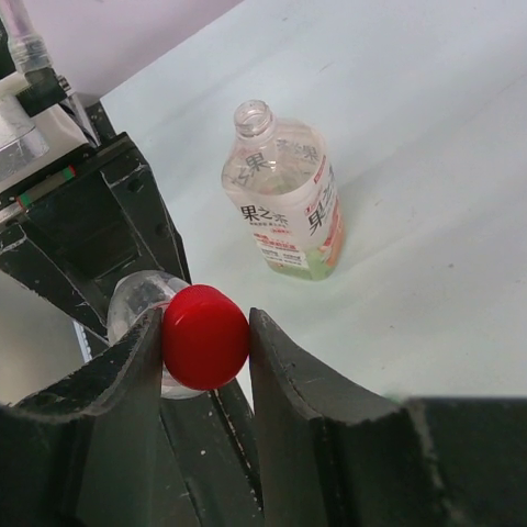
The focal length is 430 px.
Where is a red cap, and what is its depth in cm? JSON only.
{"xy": [203, 328], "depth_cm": 13.3}
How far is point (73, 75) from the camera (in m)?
0.760
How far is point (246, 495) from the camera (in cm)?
41.0
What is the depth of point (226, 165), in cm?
34.4
